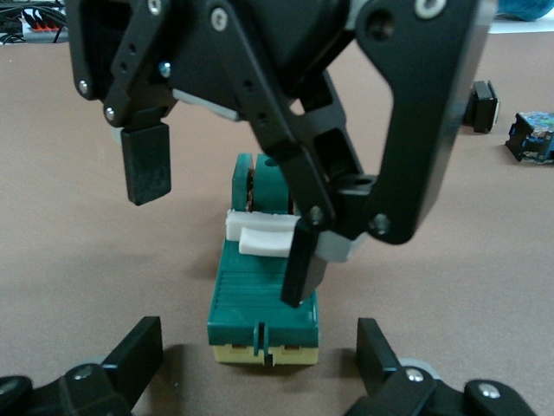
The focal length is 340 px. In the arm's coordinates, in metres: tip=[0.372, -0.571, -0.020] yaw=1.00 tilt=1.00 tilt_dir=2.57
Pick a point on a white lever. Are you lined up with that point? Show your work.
White lever: at (263, 235)
Spot straight below the gripper: (258, 338)
Error right in the image ~ 0.005 m
Error up in the image ~ 0.015 m
Image right, in the arm's axes = (cos(yaw), sin(yaw)) = (cos(1.00), sin(1.00)) = (0.540, 0.841)
Image up, in the arm's axes = (-sin(yaw), cos(yaw)) = (-0.841, 0.540)
Move = error right * image right + error up * image up = 0.005 * (0.540, 0.841) + 0.015 * (-0.841, 0.540) = (-0.010, 0.012) m
Goal = tip + move = (0.372, -0.571) + (-0.010, 0.012) = (0.362, -0.559) m
Distance to move = sqrt((-0.010)**2 + 0.012**2) = 0.016 m
Lined up (within 0.02 m)? 0.016 < 0.02, so yes
